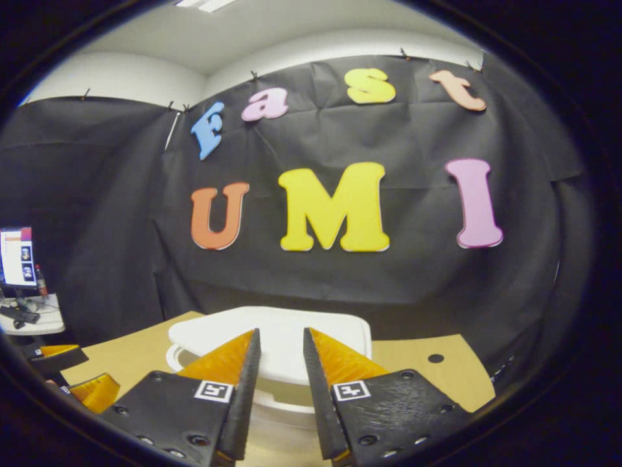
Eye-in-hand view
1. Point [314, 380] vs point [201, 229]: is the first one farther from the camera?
no
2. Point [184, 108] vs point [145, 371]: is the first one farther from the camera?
yes
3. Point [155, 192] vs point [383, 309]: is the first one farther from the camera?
yes
